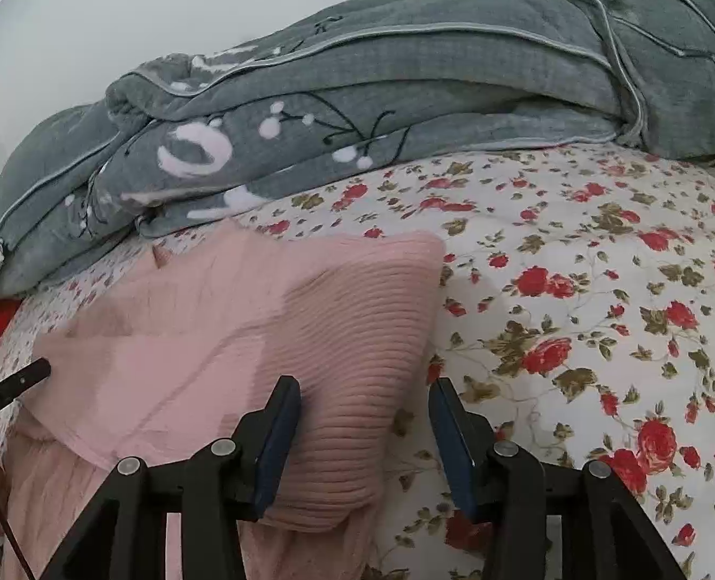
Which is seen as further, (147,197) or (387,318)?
(147,197)

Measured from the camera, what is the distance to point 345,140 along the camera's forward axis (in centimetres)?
28.6

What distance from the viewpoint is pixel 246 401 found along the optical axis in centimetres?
12.6

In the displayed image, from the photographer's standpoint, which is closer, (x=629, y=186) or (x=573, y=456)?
(x=573, y=456)

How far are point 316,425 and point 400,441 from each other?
3.1 cm

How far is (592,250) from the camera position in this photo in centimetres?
14.8

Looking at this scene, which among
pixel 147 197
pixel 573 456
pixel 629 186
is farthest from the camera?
pixel 147 197

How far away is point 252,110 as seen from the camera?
28.0cm

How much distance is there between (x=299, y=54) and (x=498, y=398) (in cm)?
32.3

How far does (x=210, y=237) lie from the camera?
0.26 metres

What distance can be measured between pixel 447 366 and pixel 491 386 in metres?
0.02

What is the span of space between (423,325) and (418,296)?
0.01 meters

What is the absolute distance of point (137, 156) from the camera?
29.9cm

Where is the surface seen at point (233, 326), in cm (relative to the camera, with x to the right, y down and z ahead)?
(-6.9, 2.0, 17.3)

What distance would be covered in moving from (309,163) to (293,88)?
7.7cm

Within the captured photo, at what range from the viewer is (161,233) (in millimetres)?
359

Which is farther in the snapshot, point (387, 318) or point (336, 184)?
point (336, 184)

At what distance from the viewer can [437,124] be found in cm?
26.9

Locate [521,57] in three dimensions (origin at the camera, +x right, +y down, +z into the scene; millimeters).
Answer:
(141, -206, 208)

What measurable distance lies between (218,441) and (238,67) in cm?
36.1

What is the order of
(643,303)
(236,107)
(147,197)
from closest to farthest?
(643,303) < (236,107) < (147,197)

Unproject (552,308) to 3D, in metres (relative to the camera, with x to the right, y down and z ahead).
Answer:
(0.086, 0.008, 0.128)

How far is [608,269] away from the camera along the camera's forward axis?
0.437 ft
